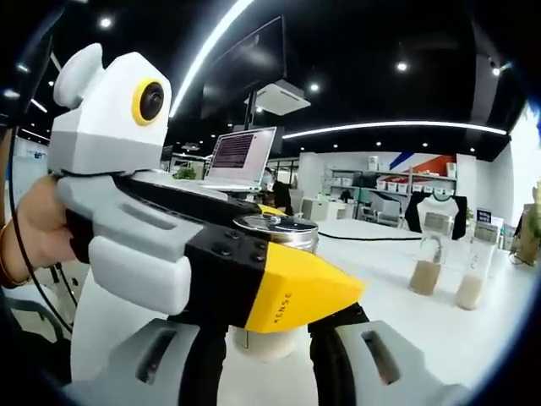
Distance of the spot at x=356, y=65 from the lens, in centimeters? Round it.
I'd estimate 189 centimeters.
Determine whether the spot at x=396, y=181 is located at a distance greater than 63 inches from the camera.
Yes
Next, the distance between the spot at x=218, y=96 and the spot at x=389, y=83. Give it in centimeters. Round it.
My estimate is 301 centimeters.
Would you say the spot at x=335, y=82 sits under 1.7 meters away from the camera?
No
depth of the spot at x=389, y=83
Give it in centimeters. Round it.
Estimated at 199 centimeters.
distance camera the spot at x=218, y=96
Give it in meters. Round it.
About 0.76 meters.
